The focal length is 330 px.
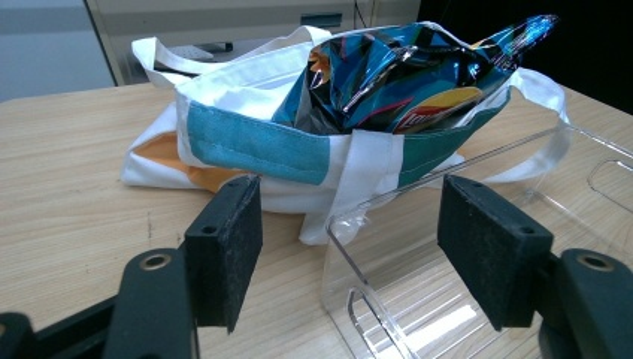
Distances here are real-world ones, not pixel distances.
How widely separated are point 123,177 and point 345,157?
21.9cm

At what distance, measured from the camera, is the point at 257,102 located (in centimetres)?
36.2

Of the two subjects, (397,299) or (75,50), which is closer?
(397,299)

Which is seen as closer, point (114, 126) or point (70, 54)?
point (114, 126)

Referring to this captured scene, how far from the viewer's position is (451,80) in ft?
0.58

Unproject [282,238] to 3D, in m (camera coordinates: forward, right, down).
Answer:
(0.267, -0.028, 0.048)

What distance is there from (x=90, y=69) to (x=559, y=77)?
175.6cm

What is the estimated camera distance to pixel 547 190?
33.6 cm

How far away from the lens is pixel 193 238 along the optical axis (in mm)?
69

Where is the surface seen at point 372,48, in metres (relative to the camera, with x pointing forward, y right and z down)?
(0.171, 0.029, -0.069)

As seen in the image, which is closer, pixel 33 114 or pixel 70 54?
pixel 33 114

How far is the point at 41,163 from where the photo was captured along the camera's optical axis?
1.048 ft

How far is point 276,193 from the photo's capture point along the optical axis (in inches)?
9.55

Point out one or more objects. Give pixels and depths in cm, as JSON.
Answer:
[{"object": "packets", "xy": [403, 74], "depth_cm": 16.9}, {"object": "bag", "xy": [254, 142], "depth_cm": 19.3}]

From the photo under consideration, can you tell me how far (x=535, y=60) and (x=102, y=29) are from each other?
165.7cm

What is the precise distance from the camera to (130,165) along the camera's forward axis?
0.946 feet

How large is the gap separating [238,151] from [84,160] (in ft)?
0.75

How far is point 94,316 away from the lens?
0.06m
